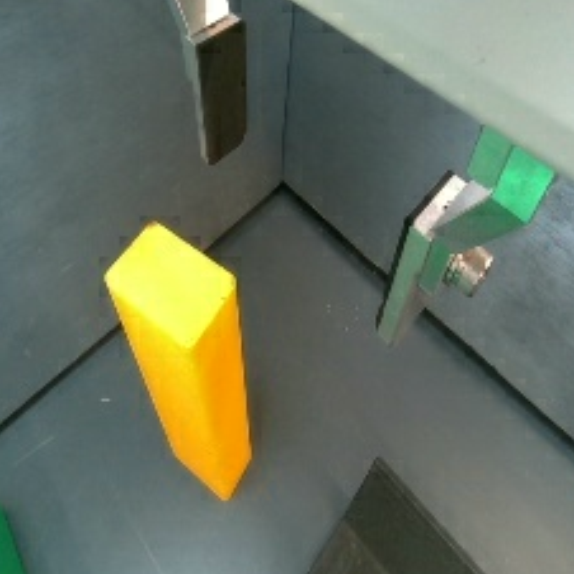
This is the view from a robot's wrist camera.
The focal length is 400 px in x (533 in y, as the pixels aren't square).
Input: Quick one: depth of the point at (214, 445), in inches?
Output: 8.4 inches
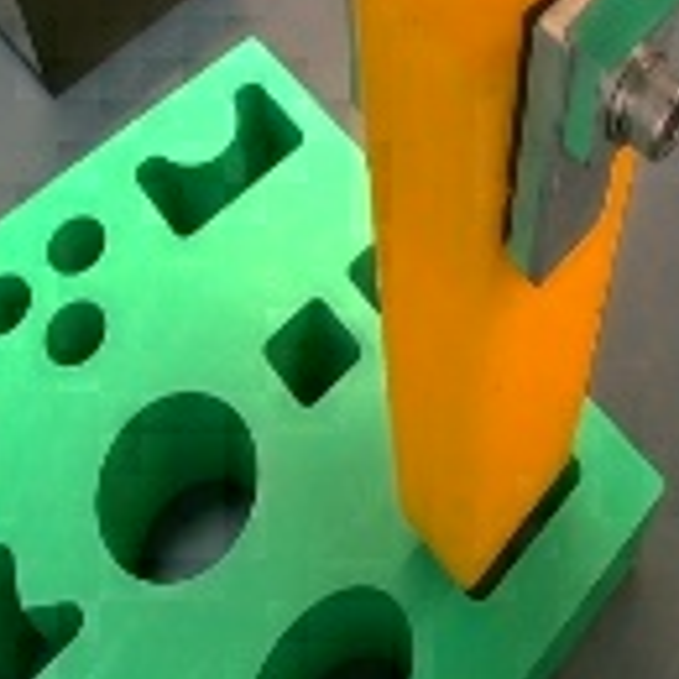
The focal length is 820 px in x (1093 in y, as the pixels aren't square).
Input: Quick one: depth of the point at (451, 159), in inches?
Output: 5.3 inches
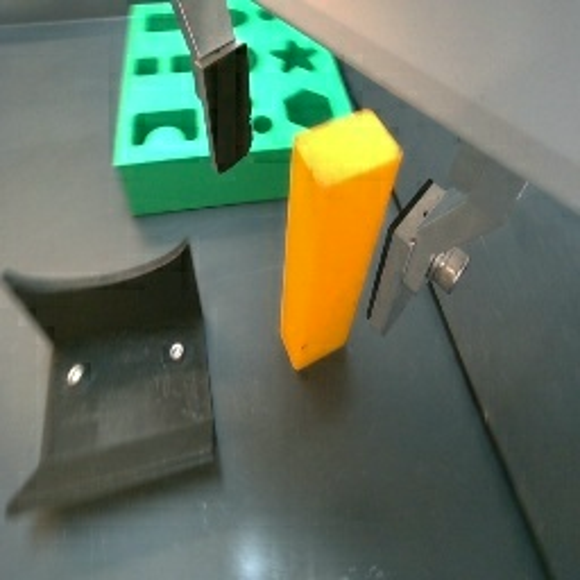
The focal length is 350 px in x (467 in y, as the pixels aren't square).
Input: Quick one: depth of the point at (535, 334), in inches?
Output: 10.1 inches
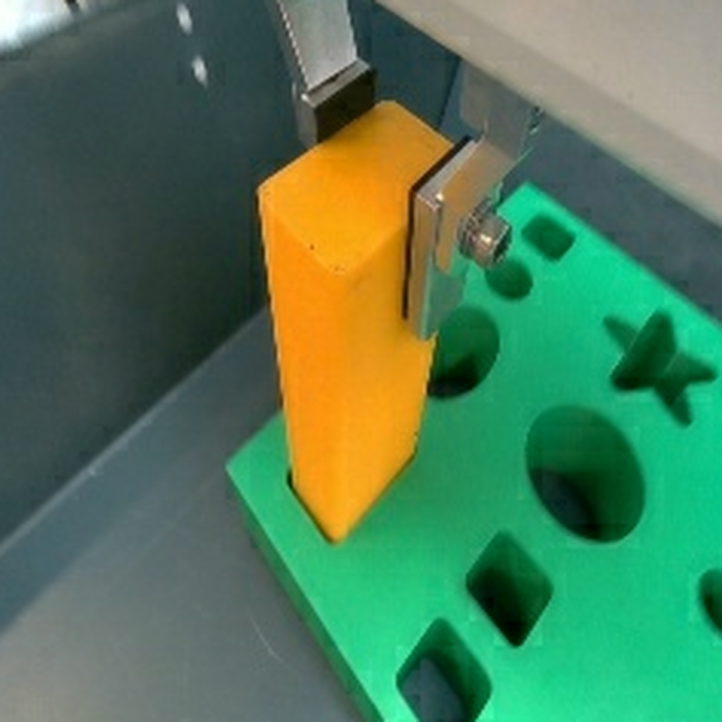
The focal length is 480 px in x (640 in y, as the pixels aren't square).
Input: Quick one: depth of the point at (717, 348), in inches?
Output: 9.6 inches
